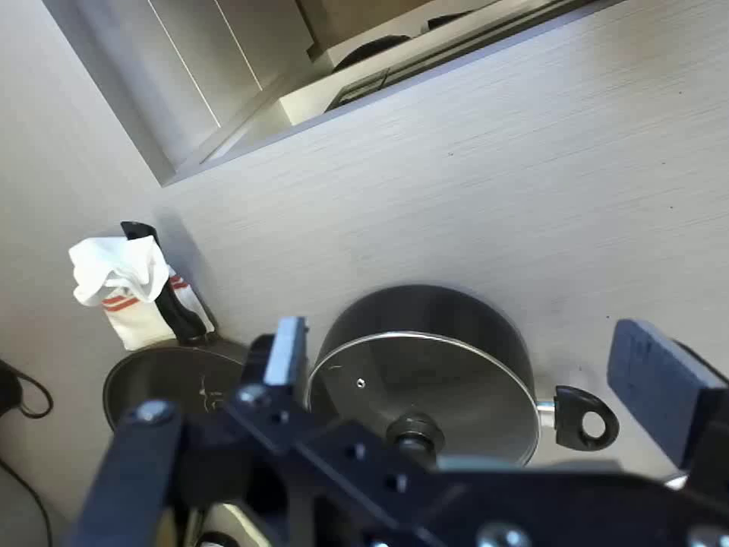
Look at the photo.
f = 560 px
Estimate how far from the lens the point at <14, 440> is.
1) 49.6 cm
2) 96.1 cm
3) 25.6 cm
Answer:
2)
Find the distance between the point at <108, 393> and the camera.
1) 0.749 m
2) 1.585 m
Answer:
1)
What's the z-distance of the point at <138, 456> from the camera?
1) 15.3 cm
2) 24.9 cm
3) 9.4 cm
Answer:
3)
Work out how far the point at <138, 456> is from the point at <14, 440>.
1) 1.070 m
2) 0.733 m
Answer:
1)
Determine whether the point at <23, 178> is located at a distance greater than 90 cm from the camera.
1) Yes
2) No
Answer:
2)
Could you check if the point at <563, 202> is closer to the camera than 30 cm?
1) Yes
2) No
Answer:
2)
